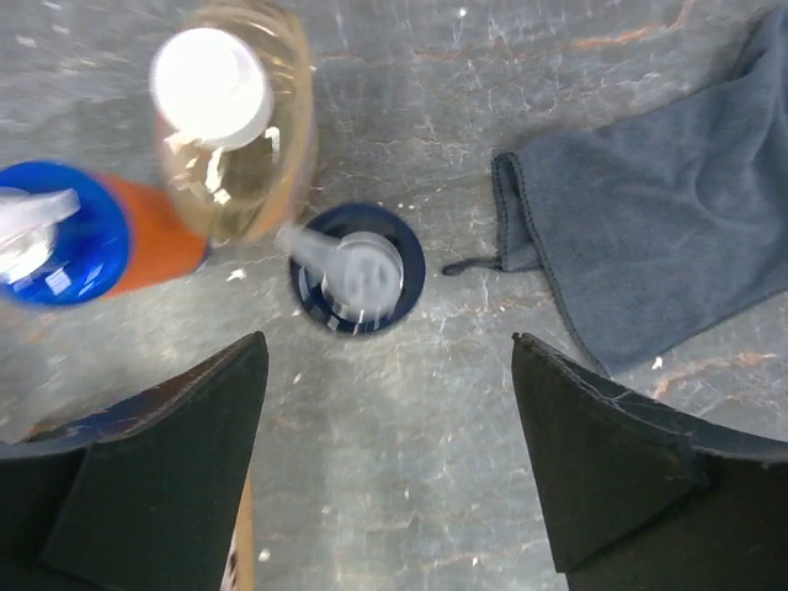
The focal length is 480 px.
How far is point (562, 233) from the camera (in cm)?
33.0
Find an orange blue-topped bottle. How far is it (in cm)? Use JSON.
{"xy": [86, 237], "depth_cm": 17.6}
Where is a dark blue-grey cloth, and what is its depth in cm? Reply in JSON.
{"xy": [649, 216], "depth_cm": 33.5}
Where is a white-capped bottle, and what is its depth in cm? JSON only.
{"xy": [230, 79], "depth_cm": 13.3}
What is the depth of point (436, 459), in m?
0.351
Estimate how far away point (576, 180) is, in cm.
32.8
